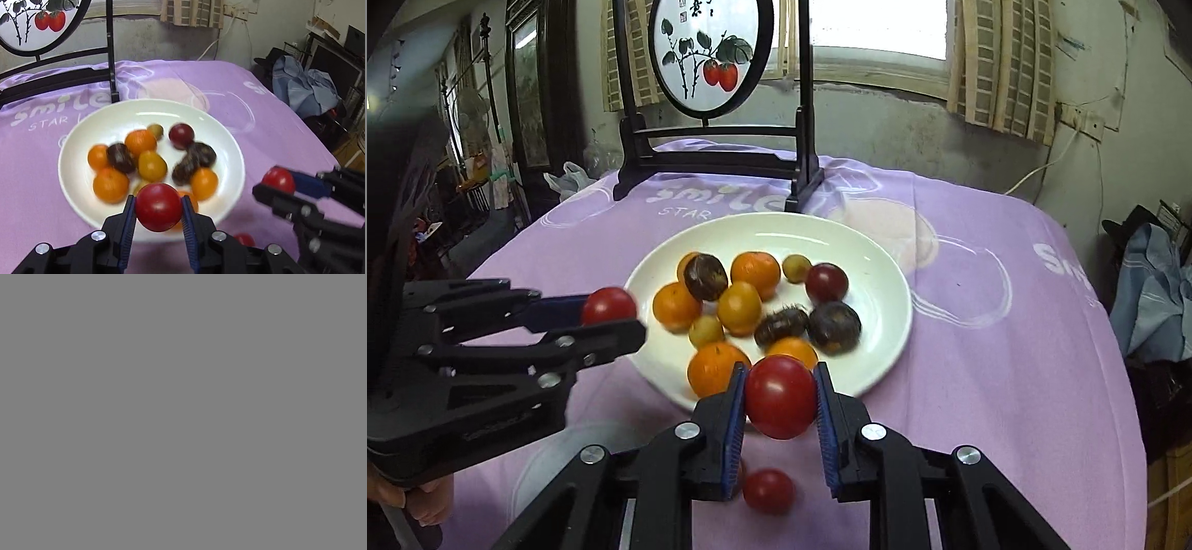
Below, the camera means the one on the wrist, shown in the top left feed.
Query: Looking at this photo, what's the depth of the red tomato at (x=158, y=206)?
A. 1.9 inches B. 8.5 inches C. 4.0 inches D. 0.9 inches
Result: C
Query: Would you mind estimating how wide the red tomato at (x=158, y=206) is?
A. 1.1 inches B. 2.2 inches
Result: A
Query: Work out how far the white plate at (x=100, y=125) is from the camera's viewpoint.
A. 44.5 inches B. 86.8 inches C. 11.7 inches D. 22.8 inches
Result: C
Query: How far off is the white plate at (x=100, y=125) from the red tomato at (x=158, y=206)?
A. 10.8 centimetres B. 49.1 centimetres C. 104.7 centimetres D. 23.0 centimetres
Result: D
